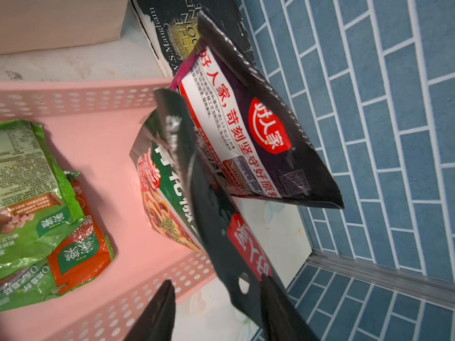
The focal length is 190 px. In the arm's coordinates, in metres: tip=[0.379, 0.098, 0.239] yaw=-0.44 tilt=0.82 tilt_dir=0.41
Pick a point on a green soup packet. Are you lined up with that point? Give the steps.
Green soup packet: at (10, 210)
Where the gripper would land if lowered vertically: (124, 228)
Error right in the image ≈ -0.115 m
Error up in the image ≈ 0.029 m
Image right, in the arm's axes = (cos(yaw), sin(yaw)) = (cos(-0.44), sin(-0.44)) = (0.905, -0.426)
Image up, in the arm's axes = (-sin(yaw), cos(yaw)) = (0.426, 0.905)
Move = error right × image right + error up × image up = -0.115 × (0.905, -0.426) + 0.029 × (0.426, 0.905) = (-0.092, 0.075) m
Goal = tip + move = (0.379, 0.098) + (-0.092, 0.075) = (0.287, 0.173) m
Distance to move = √((-0.092)² + 0.075²) = 0.119 m
Lined up (within 0.02 m)? 0.119 ≥ 0.02, so no
